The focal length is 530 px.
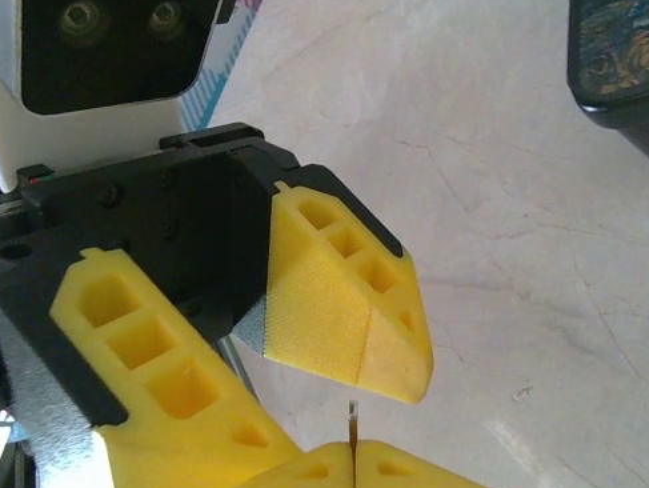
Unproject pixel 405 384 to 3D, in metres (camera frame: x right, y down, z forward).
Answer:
(0.021, 0.035, 0.130)

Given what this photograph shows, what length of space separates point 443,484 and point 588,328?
18.2cm

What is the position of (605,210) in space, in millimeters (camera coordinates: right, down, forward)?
(127, -15, 231)

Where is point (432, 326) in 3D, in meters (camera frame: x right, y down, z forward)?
(0.062, 0.047, 0.294)

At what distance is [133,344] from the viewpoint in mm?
99

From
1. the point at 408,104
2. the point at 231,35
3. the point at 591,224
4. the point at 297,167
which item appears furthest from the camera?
the point at 231,35

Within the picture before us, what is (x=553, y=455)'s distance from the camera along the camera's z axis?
22.1 cm

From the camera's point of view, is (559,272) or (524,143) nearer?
(559,272)

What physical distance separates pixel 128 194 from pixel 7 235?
2.8cm

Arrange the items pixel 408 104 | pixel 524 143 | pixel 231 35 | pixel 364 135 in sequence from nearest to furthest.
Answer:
pixel 524 143, pixel 408 104, pixel 364 135, pixel 231 35

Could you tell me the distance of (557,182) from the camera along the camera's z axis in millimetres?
254

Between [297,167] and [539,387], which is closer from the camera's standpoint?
[297,167]

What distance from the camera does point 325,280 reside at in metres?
0.137

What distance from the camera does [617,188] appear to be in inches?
9.01

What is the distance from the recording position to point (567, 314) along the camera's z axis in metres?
0.233

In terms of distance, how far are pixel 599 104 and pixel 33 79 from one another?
0.483ft

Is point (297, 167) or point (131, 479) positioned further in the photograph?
point (297, 167)

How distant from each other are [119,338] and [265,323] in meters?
0.071

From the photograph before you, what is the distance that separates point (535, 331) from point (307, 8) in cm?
39.4

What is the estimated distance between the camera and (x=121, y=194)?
5.22 inches

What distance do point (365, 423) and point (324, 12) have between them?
359 millimetres

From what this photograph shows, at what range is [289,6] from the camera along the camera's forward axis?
1.776 ft

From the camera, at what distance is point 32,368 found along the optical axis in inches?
3.63
